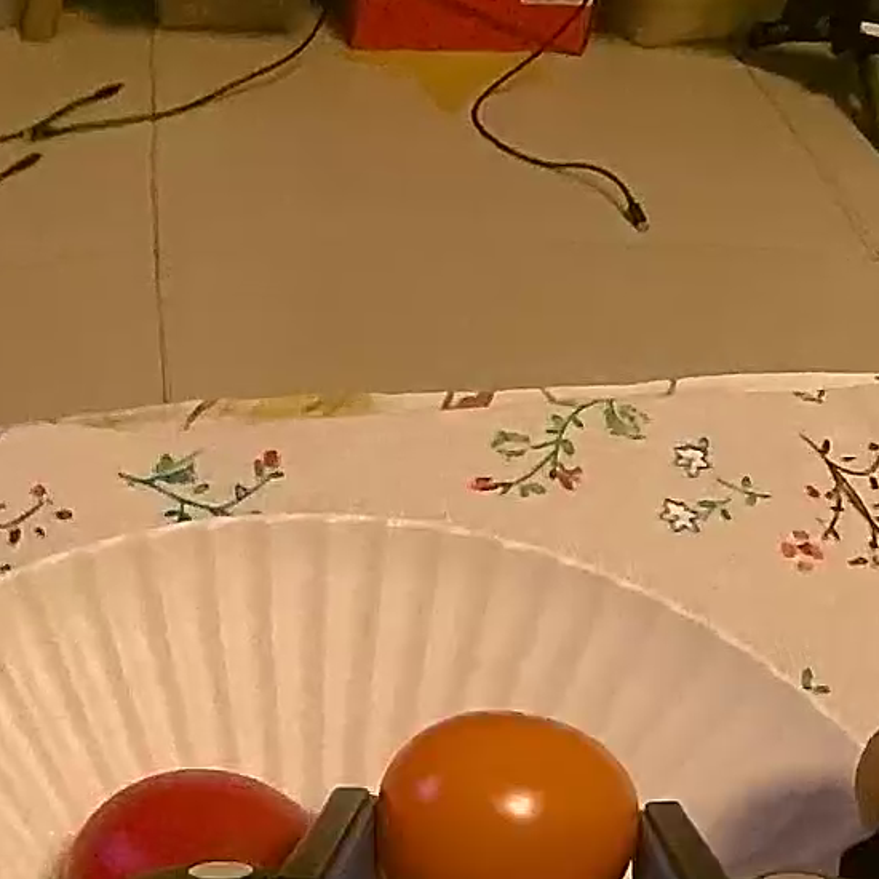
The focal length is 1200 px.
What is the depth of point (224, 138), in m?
0.884
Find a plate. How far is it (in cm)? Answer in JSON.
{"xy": [286, 625], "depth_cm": 19.4}
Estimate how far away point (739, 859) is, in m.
0.191
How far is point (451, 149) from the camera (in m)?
0.930
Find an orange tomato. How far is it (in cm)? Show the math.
Position in the image: (505, 820)
Edge pixels: (379, 822), (638, 822)
Size in pixels = 638 - 379 = 259 px
Actual size ~ 3.1 cm
Depth = focal length * actual size / size in pixels = 1200 * 3.1 / 259 = 14.4 cm
